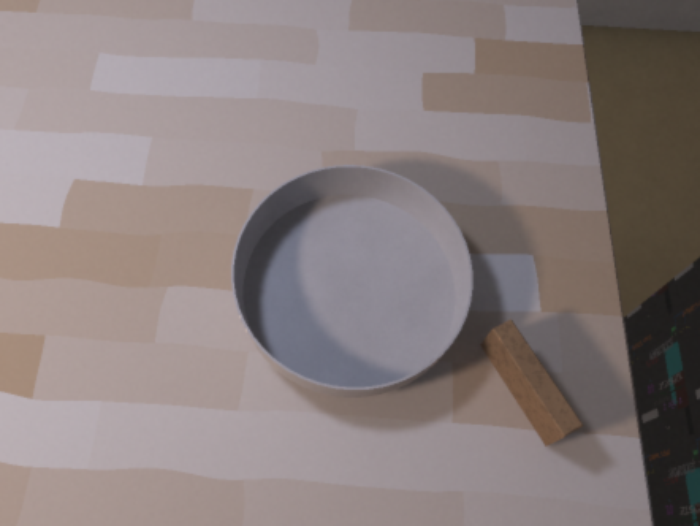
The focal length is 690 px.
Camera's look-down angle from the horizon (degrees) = 67
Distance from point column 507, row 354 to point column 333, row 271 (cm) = 11
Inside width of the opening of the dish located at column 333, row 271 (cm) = 13
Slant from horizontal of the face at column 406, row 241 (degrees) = 0
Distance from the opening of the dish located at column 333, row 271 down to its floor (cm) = 3
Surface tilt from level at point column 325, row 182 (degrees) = 85
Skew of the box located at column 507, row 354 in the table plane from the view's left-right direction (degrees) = 61
